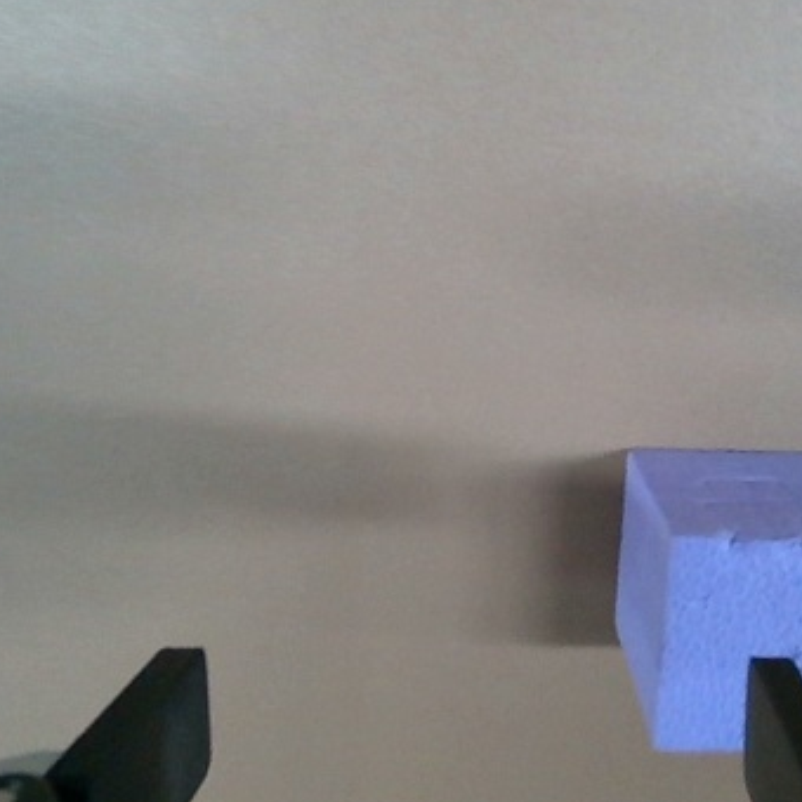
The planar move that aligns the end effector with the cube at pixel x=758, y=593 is 6.3 cm right and 0.2 cm up.
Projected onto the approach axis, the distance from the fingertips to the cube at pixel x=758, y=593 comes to 5.2 cm.
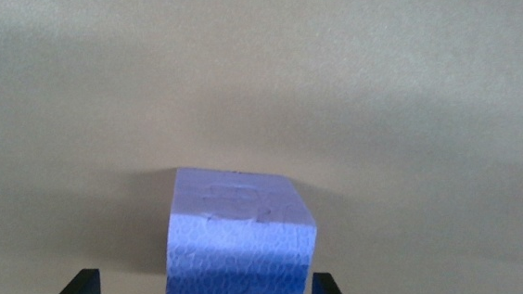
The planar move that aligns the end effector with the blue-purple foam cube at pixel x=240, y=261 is 1.5 cm right and 2.3 cm up.
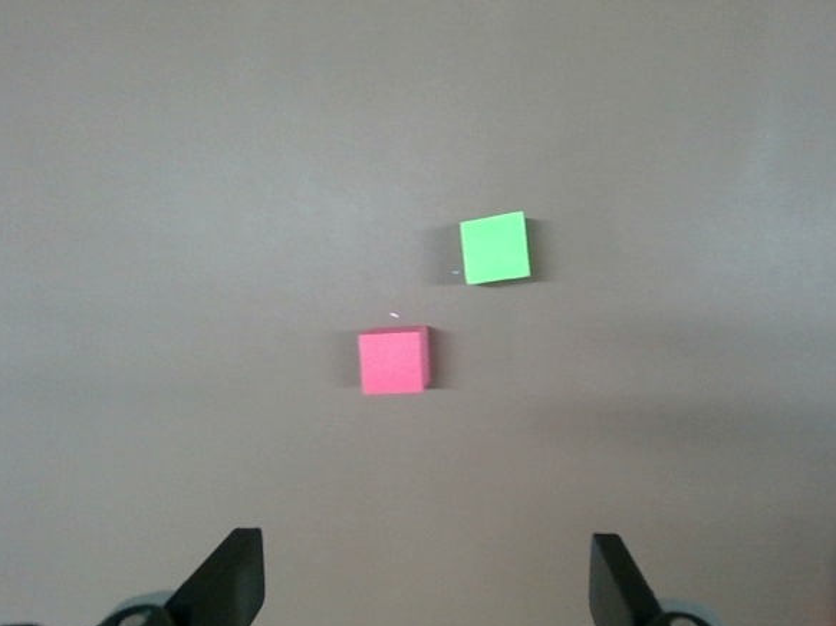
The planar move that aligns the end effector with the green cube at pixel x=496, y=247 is 4.2 cm right and 12.8 cm up.
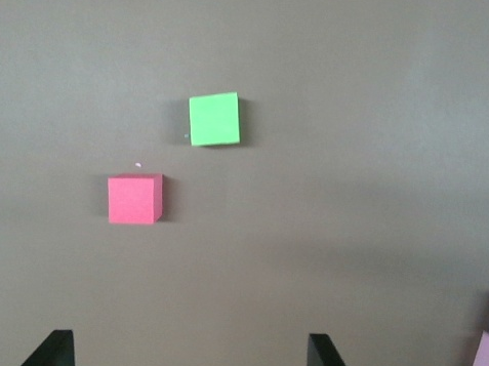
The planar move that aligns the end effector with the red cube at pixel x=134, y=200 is 9.9 cm left and 3.4 cm up.
